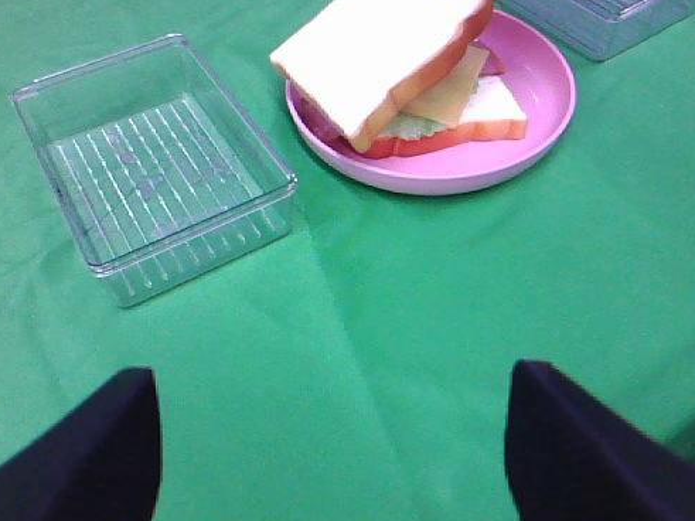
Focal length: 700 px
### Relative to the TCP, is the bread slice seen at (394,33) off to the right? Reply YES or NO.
YES

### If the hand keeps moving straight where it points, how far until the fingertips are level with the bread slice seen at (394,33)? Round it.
36 cm

